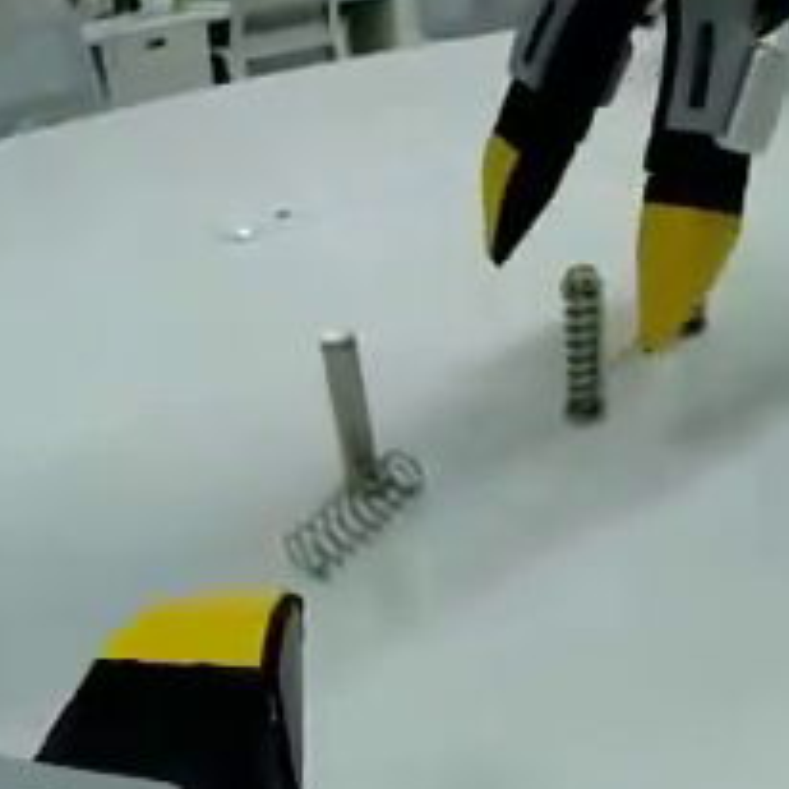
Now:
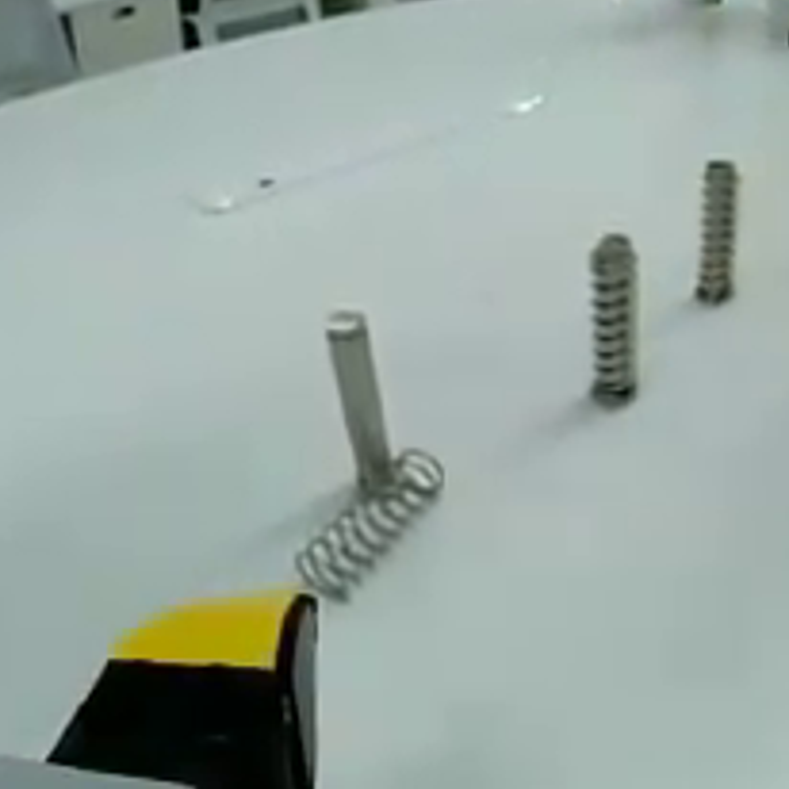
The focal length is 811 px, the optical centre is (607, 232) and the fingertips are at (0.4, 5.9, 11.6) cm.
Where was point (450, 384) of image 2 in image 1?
[439, 398]
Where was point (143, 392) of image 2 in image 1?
[158, 397]
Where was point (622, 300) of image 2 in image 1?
[591, 325]
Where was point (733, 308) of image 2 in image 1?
[707, 337]
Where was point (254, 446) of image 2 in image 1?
[254, 454]
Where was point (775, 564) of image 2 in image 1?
[759, 577]
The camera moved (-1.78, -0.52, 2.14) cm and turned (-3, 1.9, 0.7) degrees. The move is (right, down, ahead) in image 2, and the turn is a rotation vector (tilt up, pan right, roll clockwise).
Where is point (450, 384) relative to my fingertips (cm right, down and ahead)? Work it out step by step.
Same point in image 1: (439, 398)
Lens distortion: small
Corrected for the turn = (439, 398) rotated by (3, -1.9, -0.7) degrees = (414, 357)
Disparity in x = 414 − 450 = -36 px
Pixels from centre = 414 − 607 = -193 px
Depth = (focal length × move right − pixels from centre × move ahead) ÷ disparity = (811 × (-1.78) − (-193) × 2.14) ÷ (-36) = (-1443.58 − (-413.02)) ÷ (-36) = -1030.56 ÷ (-36) = 28.6 cm
Right of the camera ≈ -5.7 cm
Down from the camera ≈ 5.5 cm
Offset = (right, down, depth) − fingertips = (-5.7, 5.5, 28.6) − (0.4, 5.9, 11.6) = (-6.1, -0.4, 17.0) cm
Is that point where the fingertips would close? no
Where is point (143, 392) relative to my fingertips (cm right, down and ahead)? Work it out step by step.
Same point in image 1: (158, 397)
Lens distortion: too large to triangulate
Depth by eye ≈ 26.9 cm
Right of the camera ≈ -17.7 cm
Down from the camera ≈ 6.1 cm
Offset = (right, down, depth) − fingertips = (-17.7, 6.1, 26.9) − (0.4, 5.9, 11.6) = (-18.1, 0.2, 15.3) cm
Is that point where the fingertips would close? no
